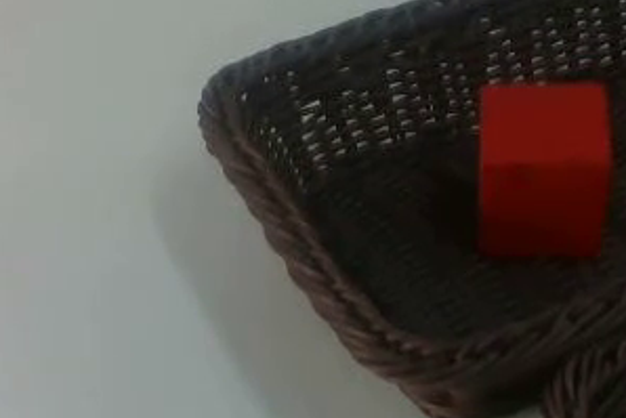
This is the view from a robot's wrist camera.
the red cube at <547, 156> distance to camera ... 19.0 inches.
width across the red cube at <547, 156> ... 1.9 inches.
